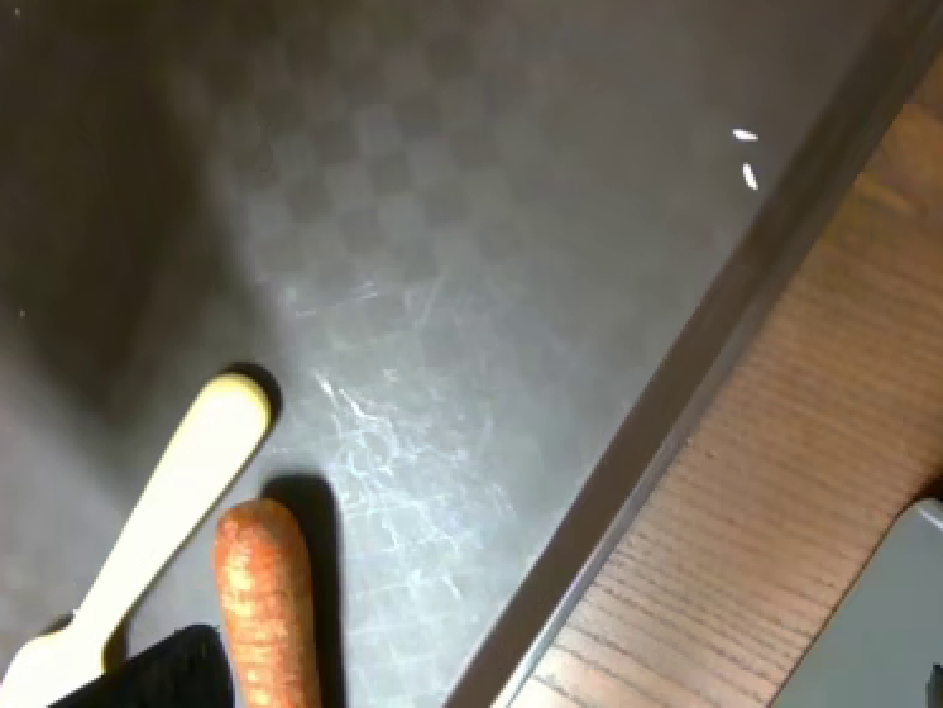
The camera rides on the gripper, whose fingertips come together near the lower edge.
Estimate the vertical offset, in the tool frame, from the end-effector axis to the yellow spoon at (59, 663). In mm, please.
down by 119 millimeters

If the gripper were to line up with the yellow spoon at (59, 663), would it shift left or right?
left

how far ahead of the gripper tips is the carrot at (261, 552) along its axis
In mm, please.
118 millimeters

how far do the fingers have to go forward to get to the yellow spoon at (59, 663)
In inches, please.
5.2 inches

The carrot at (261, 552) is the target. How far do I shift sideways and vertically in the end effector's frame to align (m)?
left by 0.088 meters, down by 0.065 meters

